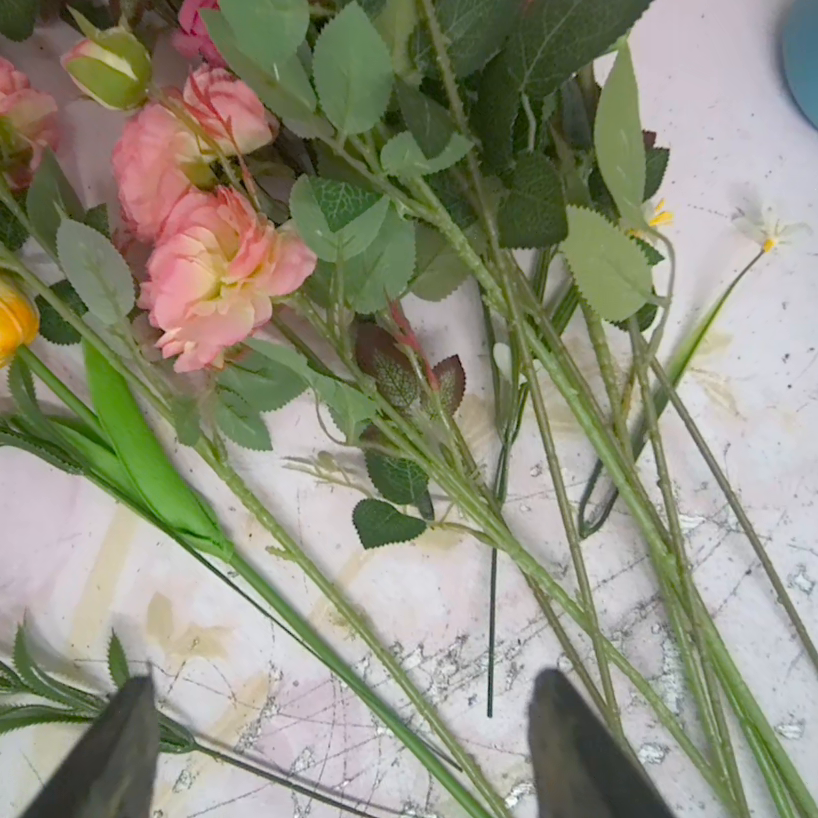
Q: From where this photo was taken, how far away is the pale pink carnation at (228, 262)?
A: 24.8 cm
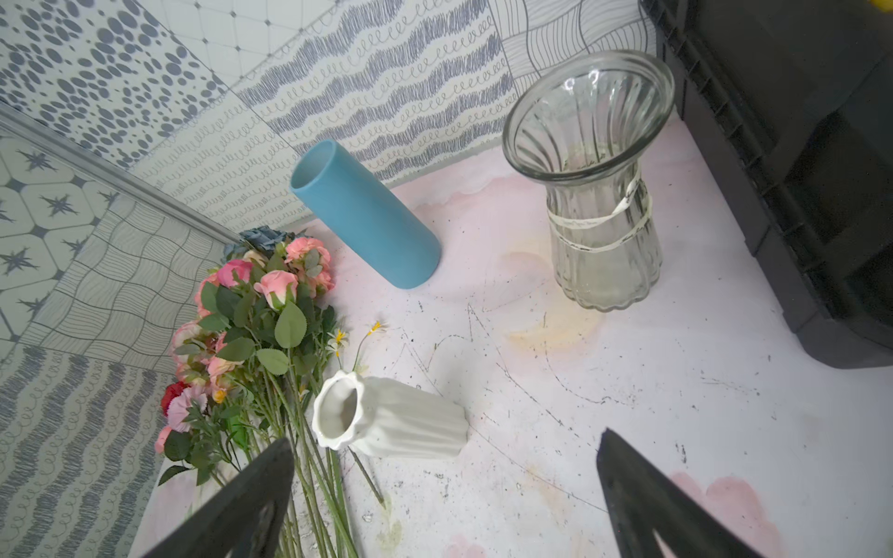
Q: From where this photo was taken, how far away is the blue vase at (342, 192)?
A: 34.1 cm
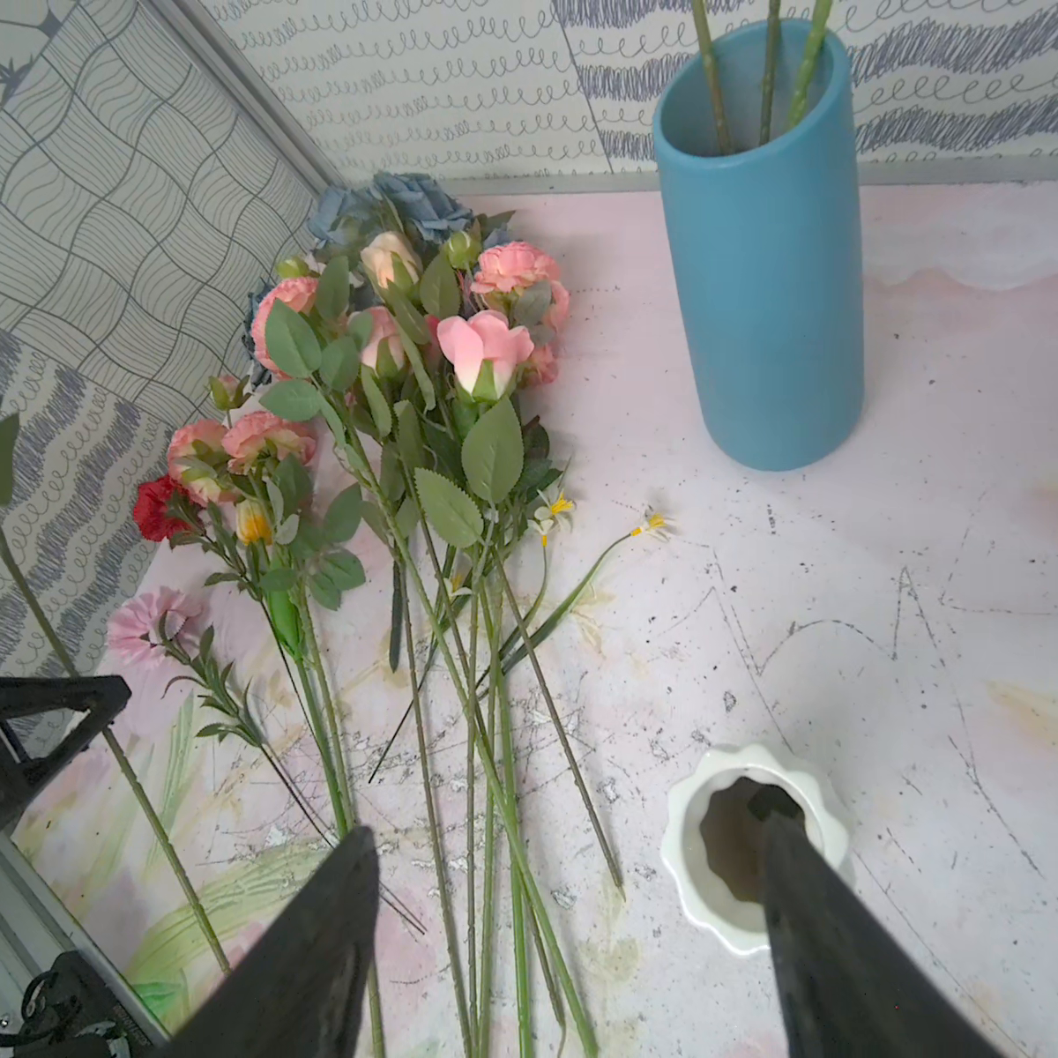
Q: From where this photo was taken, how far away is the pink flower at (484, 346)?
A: 39.4 cm
